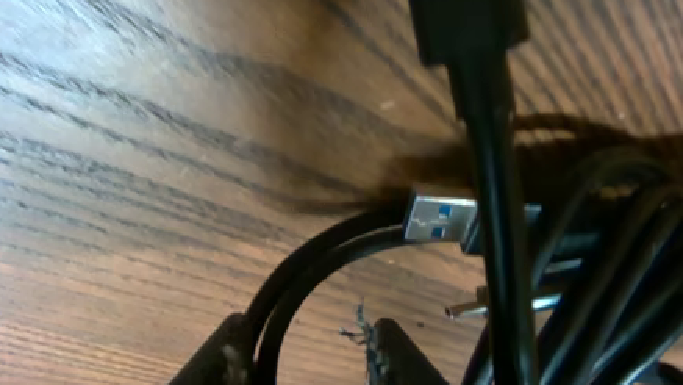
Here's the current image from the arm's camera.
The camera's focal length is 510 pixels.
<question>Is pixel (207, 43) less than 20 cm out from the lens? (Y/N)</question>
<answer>Y</answer>
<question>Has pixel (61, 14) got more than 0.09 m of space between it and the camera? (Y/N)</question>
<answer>N</answer>
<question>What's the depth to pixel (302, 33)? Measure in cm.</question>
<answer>Depth: 7.8 cm.</answer>
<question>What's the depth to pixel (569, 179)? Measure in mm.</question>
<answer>Pixel (569, 179) sits about 102 mm away.</answer>
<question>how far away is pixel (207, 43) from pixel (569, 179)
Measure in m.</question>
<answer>Best guess: 0.073 m.</answer>
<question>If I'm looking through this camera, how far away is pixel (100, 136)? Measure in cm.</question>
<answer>Maybe 8.8 cm.</answer>
